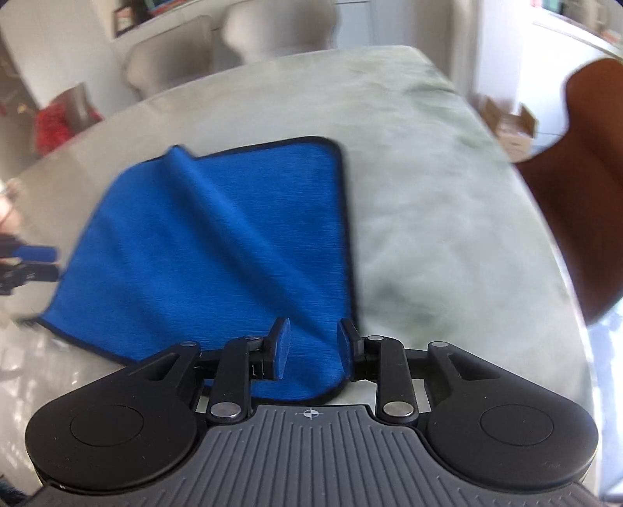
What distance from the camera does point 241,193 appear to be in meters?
0.28

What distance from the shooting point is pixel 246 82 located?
471 millimetres

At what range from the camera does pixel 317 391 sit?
0.17 m

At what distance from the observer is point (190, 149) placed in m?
0.37

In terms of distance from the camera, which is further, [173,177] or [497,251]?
[173,177]

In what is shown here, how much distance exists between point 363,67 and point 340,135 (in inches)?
8.91

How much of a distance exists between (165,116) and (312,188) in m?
0.41

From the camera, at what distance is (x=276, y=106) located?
0.39m

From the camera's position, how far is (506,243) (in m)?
0.21

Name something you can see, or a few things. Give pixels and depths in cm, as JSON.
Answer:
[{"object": "towel", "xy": [218, 242], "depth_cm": 24.5}]

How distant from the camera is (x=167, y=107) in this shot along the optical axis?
19.64 inches

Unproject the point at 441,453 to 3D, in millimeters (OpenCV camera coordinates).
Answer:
(24, 37, 42)

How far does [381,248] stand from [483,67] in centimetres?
117.7

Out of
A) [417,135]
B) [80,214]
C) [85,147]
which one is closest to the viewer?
[417,135]

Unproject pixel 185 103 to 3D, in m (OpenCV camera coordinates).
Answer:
(-0.254, -0.307, 0.483)

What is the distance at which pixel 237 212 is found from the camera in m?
0.26

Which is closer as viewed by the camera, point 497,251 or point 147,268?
point 497,251

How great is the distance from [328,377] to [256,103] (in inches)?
15.98
